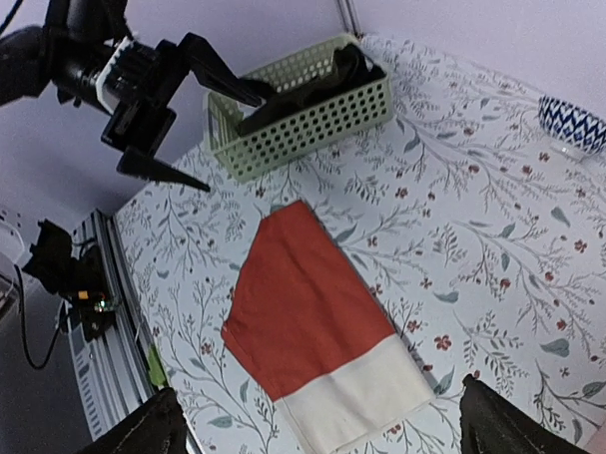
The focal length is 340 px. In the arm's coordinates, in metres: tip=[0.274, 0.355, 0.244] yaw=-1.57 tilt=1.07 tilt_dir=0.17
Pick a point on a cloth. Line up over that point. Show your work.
Cloth: pixel (305, 327)
Where the gripper would land: (397, 425)
Error right in the image ~ -0.089 m
Error up in the image ~ 0.112 m
Image right, in the arm's axes = (cos(yaw), sin(yaw)) = (cos(-1.57), sin(-1.57)) = (0.001, -1.000)
Image up, in the arm's axes = (-sin(yaw), cos(yaw)) = (1.000, 0.001)
Move = error right * image right + error up * image up = -0.089 * (0.001, -1.000) + 0.112 * (1.000, 0.001) = (0.112, 0.089) m
Goal = tip + move = (0.274, 0.355) + (0.112, 0.089) = (0.386, 0.444) m
Distance to move = sqrt(0.112**2 + 0.089**2) = 0.143 m
Already lined up (within 0.02 m)? 0.143 >= 0.02, so no
